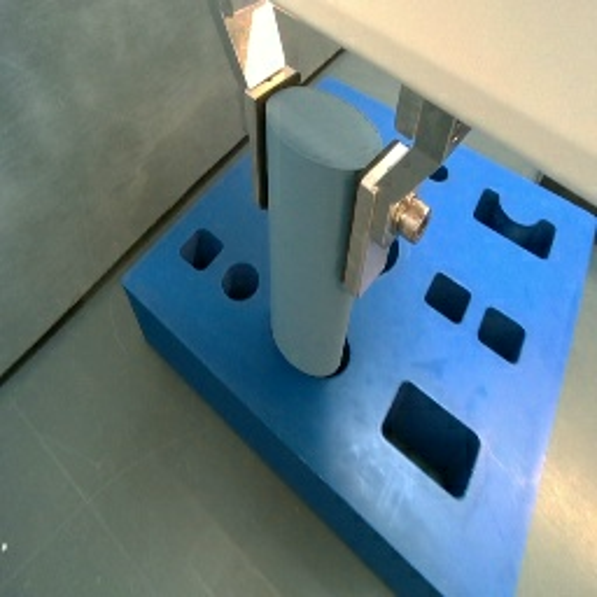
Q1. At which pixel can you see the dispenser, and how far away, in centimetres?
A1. No dispenser visible.

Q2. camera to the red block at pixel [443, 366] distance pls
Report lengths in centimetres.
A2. No red block in this image.

Q3. Give a pixel on a blue block, and its distance along the optical axis in centimetres.
A3. [257, 397], 18.7cm

